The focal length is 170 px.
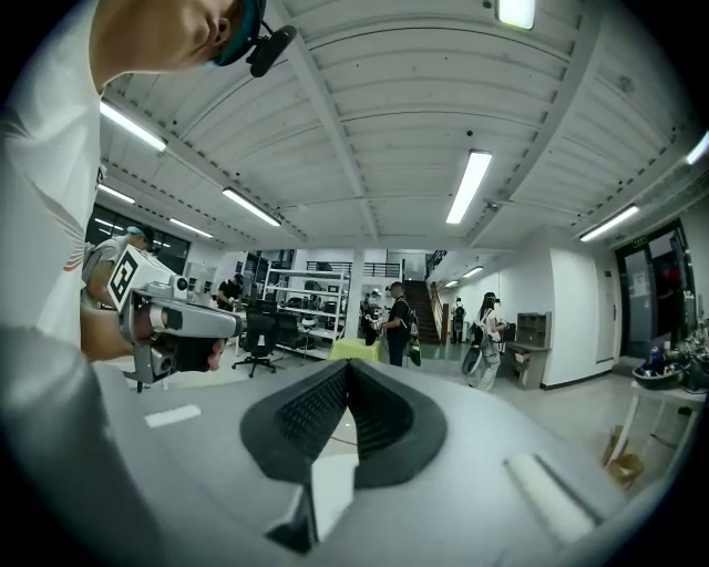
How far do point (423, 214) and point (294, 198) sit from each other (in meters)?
2.311

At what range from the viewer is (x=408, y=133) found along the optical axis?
134.1cm

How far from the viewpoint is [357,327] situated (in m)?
3.623

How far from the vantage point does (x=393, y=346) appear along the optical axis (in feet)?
7.628

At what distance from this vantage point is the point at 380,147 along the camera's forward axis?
1582 mm

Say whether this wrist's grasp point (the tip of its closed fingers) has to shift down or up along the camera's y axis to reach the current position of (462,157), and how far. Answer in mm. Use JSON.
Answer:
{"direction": "up", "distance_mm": 1445}

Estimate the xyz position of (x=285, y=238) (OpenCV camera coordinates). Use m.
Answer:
(-1.895, -1.178, 4.587)

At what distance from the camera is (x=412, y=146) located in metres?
1.496

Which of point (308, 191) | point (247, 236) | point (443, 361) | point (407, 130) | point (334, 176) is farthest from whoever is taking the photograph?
point (247, 236)

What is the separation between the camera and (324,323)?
4.058m

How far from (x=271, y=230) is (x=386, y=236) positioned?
9.733 feet

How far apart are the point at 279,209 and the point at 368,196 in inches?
73.17

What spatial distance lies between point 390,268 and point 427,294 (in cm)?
150.1

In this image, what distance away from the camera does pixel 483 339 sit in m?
2.061

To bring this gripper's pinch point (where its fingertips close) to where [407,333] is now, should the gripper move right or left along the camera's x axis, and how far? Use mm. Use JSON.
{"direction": "right", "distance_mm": 812}

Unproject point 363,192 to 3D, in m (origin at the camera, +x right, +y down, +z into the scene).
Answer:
(0.186, -1.263, 2.260)

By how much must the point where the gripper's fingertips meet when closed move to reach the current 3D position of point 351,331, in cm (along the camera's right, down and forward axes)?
(2.2, 110.1, 349.9)

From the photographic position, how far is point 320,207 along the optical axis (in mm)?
2986

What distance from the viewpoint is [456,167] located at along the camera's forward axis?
1.619 meters

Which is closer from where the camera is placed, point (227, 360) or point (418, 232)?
point (227, 360)

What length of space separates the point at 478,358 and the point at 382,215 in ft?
9.527

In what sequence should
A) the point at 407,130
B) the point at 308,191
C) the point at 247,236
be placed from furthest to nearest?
1. the point at 247,236
2. the point at 308,191
3. the point at 407,130

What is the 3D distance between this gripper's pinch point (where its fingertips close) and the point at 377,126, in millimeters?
2016

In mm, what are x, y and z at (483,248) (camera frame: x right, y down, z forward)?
(2984, -696, 3176)

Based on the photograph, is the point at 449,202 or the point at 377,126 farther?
the point at 449,202

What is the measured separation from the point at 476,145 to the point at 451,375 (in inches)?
148.57

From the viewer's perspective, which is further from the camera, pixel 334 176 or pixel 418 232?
pixel 418 232
